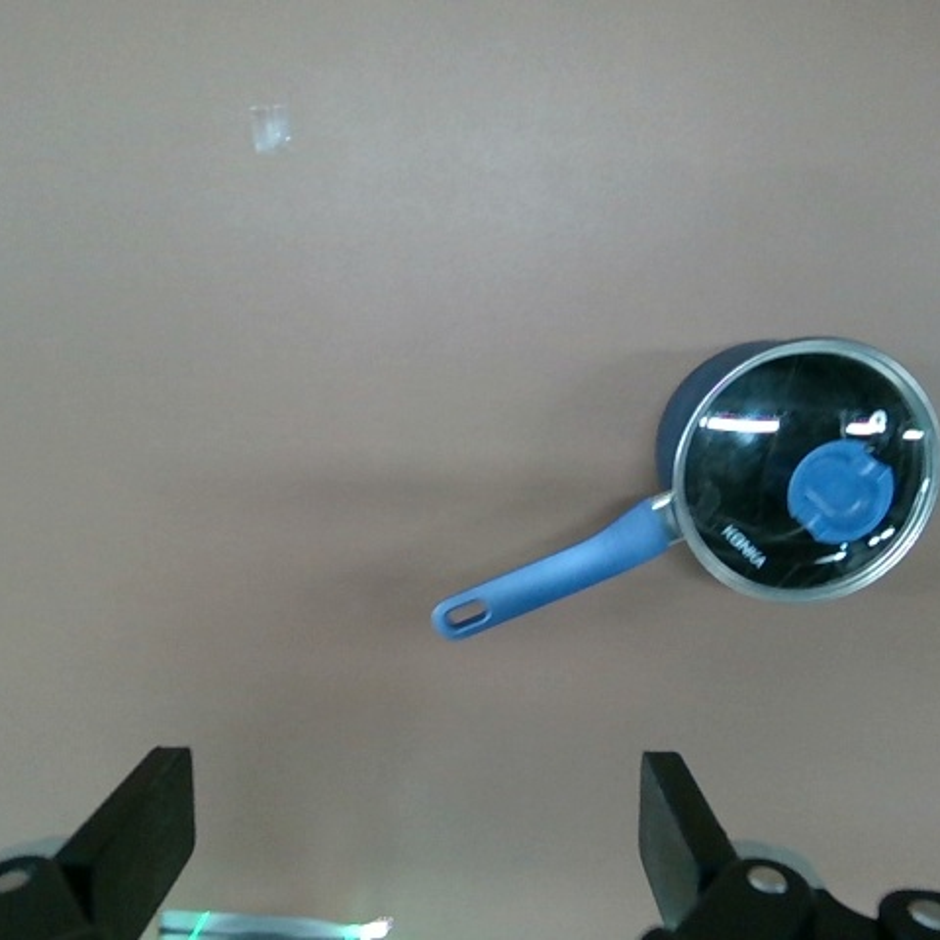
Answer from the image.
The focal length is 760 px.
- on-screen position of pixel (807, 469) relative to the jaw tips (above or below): above
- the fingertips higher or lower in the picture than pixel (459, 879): higher
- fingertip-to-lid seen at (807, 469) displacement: right by 20.7 centimetres, up by 4.3 centimetres and forward by 28.1 centimetres
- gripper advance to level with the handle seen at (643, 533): 33.2 centimetres
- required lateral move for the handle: right
